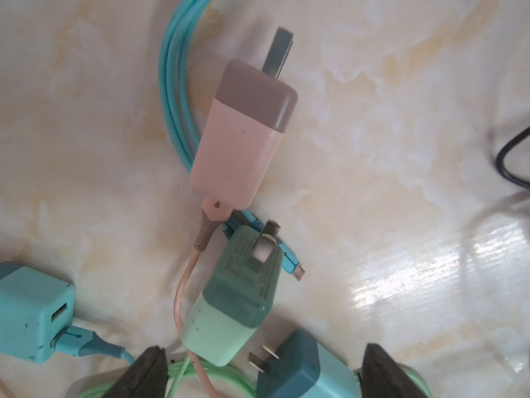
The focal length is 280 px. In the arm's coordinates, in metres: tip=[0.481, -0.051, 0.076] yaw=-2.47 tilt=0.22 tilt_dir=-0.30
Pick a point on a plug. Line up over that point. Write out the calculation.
Plug: at (307, 385)
Spot straight below the gripper: (262, 331)
Error right in the picture: about 0.020 m
Error up in the picture: about -0.048 m
Picture right, in the arm's axes = (cos(yaw), sin(yaw)) = (cos(-2.47), sin(-2.47)) = (-0.783, -0.622)
Picture up, in the arm's axes = (-sin(yaw), cos(yaw)) = (0.622, -0.783)
Move = error right * picture right + error up * picture up = 0.020 * (-0.783, -0.622) + (-0.048) * (0.622, -0.783) = (-0.046, 0.025) m
Goal = tip + move = (0.481, -0.051) + (-0.046, 0.025) = (0.435, -0.026) m
Distance to move = sqrt((-0.046)^2 + 0.025^2) = 0.052 m
Lined up before moving (within 0.02 m)? 0.052 >= 0.02, so no
